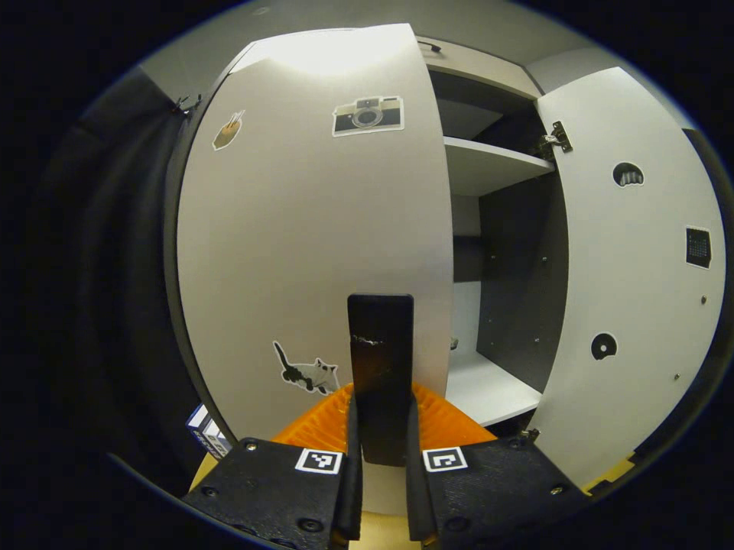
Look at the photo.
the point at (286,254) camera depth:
17.0 centimetres
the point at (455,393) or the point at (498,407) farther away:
The point at (455,393)
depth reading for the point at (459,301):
51.5 centimetres
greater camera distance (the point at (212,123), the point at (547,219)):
The point at (547,219)
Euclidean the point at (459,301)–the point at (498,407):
27.8 centimetres
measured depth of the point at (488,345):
48.7 centimetres
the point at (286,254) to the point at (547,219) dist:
36.8 centimetres
